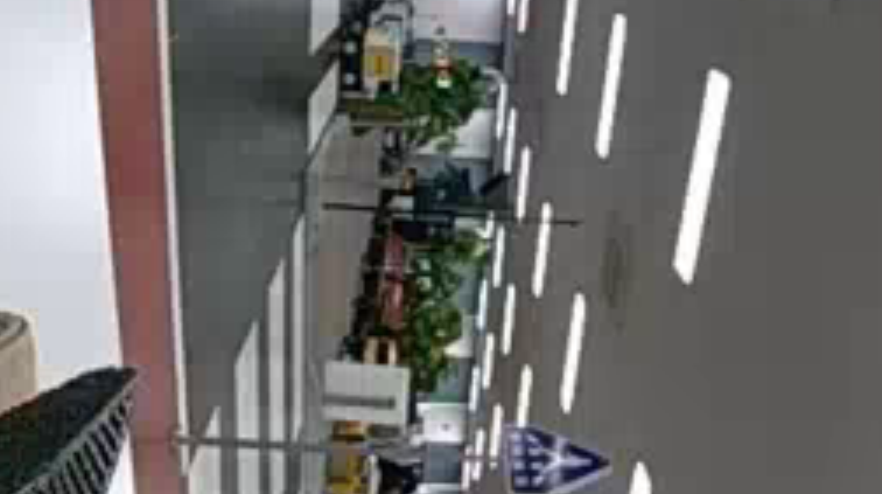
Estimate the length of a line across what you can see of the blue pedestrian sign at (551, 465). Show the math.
True span ~ 48.7 cm
Opposite edges: (505, 465), (607, 465)
Apparent span = 607 - 505 = 102 px
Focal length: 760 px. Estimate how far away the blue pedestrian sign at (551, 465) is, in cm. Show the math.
Depth = focal length * true span / apparent span = 760 * 48.7 / 102 = 362.9 cm
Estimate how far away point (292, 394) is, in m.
6.593
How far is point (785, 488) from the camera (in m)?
3.309
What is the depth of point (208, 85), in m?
3.790
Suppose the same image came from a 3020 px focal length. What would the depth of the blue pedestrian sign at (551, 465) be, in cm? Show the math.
Depth = focal length * true span / apparent span = 3020 * 48.7 / 102 = 1441.9 cm
